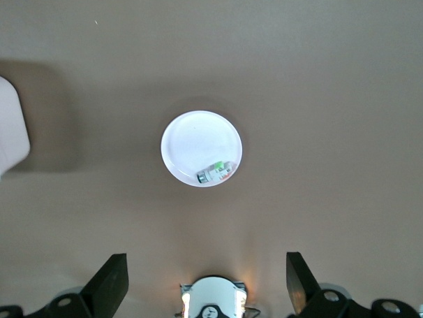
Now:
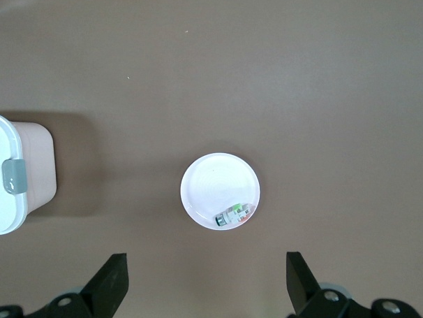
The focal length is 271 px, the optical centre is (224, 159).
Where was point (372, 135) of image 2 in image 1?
[359, 95]
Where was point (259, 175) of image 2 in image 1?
[241, 132]
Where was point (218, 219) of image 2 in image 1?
[200, 177]
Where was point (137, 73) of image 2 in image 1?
[106, 16]
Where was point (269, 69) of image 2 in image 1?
[256, 17]
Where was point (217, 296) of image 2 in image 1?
[199, 245]
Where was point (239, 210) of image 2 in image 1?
[220, 169]
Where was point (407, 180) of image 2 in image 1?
[387, 140]
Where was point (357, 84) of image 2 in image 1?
[351, 38]
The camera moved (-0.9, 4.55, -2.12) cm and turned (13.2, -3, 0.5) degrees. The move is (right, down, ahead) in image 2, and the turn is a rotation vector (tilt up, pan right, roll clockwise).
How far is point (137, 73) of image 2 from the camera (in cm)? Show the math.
Same point in image 1: (106, 16)
Lens distortion: small
Without the rotation = (106, 16) rotated by (-13.2, 3, -0.5) degrees = (131, 91)
Disparity in y = 91 - 73 = 18 px
Pixels from centre = 91 - 159 = -68 px
Depth = (focal length × move down - pixels from centre × move ahead) / disparity = (271 × 4.55 - (-68) × (-2.12)) / 18 = (1233.05 - 144.16) / 18 = 1088.89 / 18 = 60.5 cm
